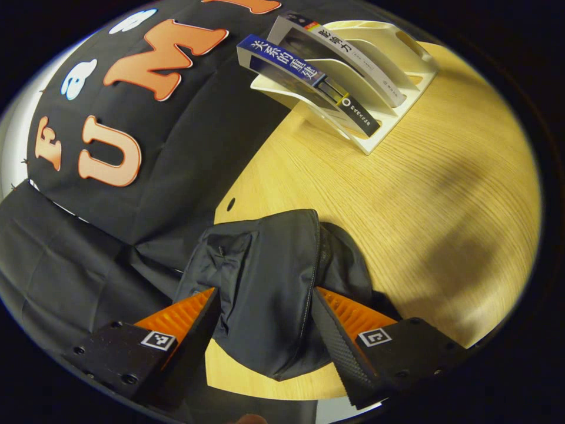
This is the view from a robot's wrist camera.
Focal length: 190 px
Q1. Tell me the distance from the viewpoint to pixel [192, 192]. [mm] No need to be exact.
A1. I'd estimate 723 millimetres.

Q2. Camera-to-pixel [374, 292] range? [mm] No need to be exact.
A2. Around 160 millimetres.

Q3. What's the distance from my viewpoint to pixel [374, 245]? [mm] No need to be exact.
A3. 190 millimetres, roughly.

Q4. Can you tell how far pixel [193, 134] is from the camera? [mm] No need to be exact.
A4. Somewhere near 549 millimetres.

